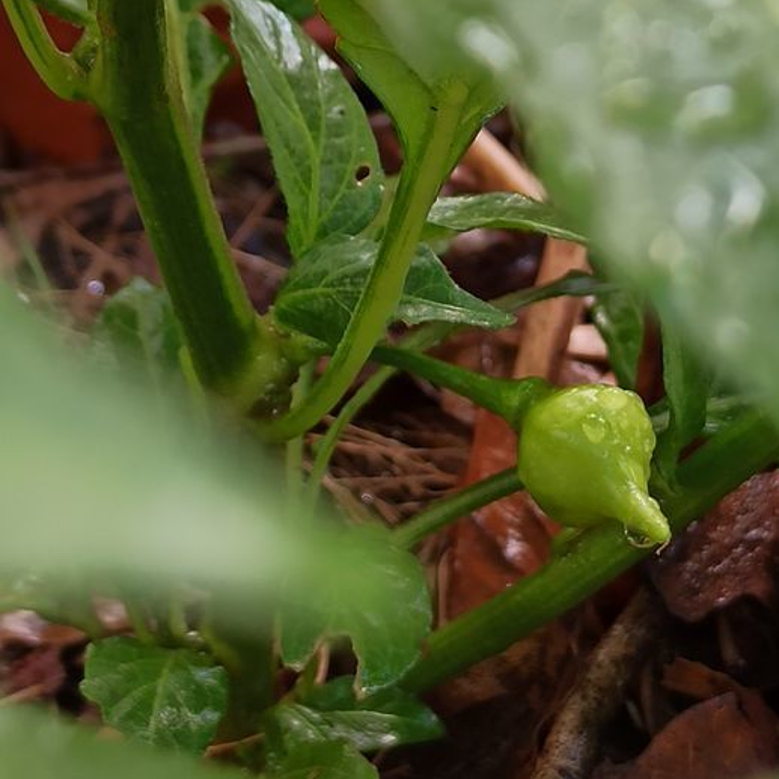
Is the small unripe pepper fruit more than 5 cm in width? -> no
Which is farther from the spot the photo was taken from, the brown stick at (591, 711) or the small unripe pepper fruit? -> the brown stick
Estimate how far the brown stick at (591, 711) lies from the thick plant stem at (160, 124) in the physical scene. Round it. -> 14 cm
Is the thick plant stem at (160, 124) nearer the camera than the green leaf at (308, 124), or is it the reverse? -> the thick plant stem
